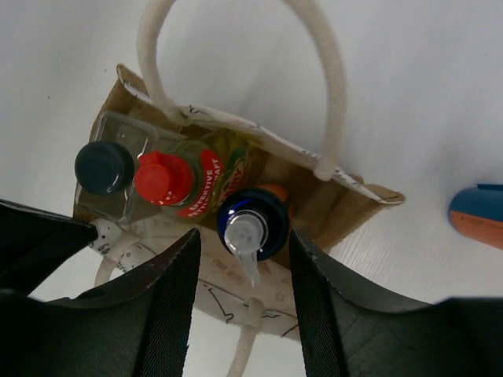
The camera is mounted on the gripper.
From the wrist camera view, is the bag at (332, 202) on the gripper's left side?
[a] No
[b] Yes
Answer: [a]
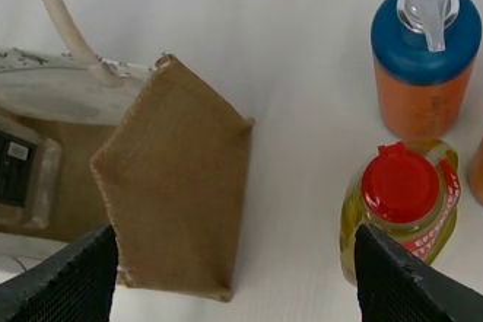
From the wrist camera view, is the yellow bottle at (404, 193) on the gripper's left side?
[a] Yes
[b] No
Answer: [b]
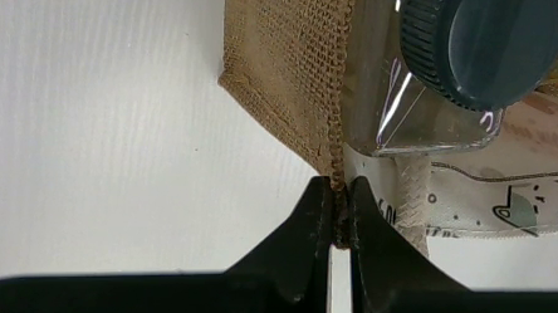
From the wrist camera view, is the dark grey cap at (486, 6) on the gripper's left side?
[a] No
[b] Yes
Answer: [a]
